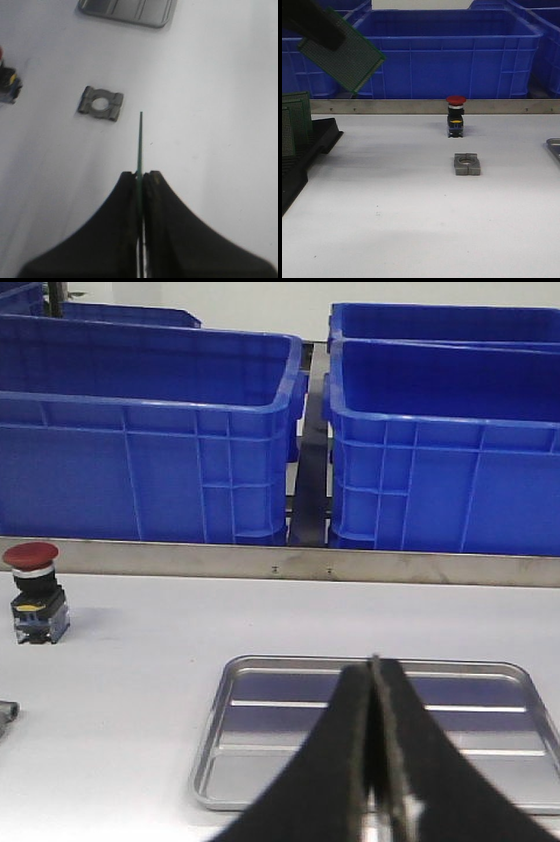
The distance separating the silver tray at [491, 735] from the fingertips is 12 inches.
